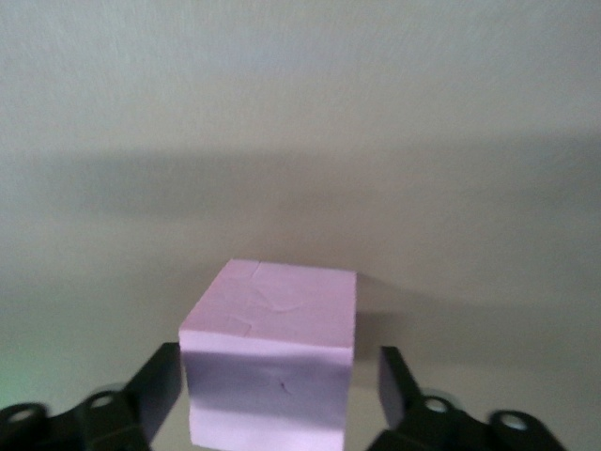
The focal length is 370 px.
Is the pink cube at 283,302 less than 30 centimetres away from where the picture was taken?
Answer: yep
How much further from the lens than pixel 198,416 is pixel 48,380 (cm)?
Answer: 9.1
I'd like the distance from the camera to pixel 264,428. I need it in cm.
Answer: 14.1
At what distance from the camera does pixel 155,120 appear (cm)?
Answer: 16.3
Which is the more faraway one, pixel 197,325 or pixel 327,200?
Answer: pixel 327,200
